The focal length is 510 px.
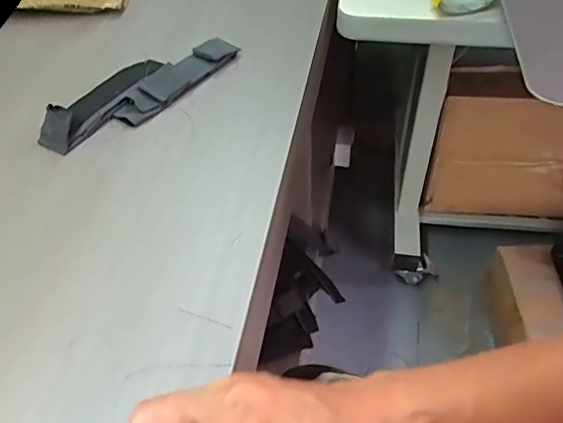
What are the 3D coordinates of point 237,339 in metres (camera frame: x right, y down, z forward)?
(-0.038, 0.108, 0.429)

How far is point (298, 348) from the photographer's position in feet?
3.081

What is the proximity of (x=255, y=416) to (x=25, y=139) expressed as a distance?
50.6cm

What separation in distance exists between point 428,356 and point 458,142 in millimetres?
496

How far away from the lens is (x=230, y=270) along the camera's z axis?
48.0 centimetres

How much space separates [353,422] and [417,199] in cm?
103.7

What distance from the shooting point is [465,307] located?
122.7 cm

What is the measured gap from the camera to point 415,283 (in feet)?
4.101

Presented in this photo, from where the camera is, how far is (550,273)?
106.1 centimetres

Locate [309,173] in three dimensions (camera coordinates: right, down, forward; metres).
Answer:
(0.059, -0.078, 1.047)

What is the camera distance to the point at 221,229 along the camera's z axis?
0.526 metres

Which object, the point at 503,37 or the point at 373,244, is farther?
the point at 373,244

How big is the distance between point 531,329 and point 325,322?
429mm

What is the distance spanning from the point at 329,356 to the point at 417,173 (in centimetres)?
46.8

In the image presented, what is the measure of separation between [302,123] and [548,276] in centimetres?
60.9

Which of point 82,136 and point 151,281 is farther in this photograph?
point 82,136

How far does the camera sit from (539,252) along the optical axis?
109.0 cm

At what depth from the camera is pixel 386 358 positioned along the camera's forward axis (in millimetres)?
1133

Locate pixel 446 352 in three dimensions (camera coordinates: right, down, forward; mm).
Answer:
(381, 326, 1172)

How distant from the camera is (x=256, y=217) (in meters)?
0.520

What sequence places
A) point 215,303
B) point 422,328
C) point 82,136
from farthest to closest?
point 422,328 > point 82,136 > point 215,303

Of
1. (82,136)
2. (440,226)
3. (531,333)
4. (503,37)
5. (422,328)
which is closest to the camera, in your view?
(82,136)

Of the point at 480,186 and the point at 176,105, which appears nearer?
the point at 176,105
